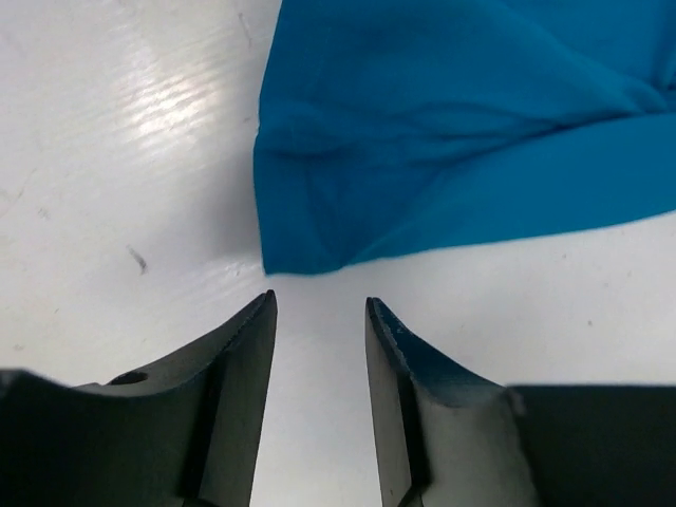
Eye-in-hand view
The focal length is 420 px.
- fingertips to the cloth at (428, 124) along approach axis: 71mm.
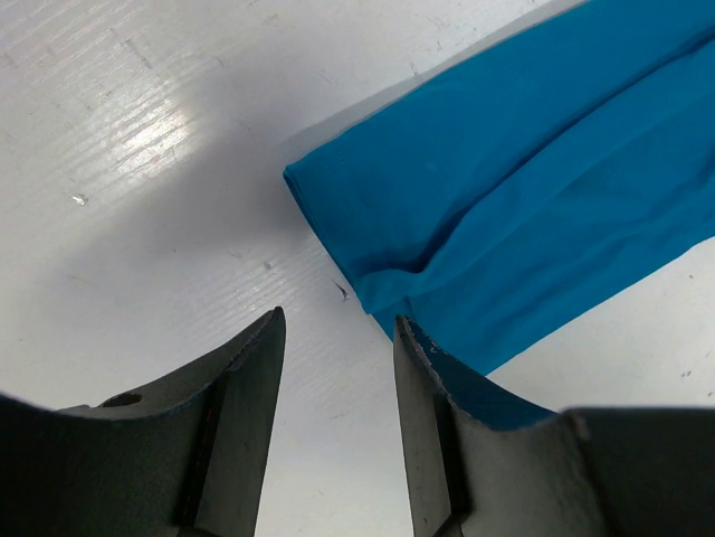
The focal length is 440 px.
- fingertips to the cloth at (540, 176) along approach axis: 91mm.
